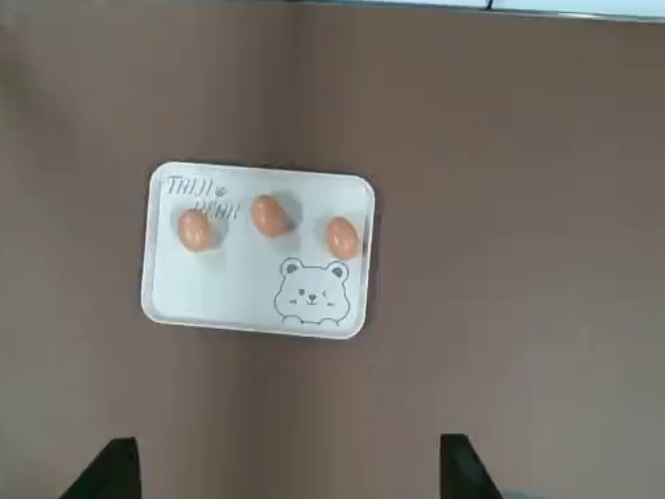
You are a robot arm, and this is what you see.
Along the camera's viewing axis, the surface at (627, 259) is 0.69 m out.
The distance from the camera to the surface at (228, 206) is 0.71 m.
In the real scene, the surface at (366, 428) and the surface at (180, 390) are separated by 0.26 m, point to point.
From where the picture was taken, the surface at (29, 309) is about 0.71 m away.
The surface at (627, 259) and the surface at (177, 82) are 0.66 m apart.
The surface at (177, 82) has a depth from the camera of 0.71 m.
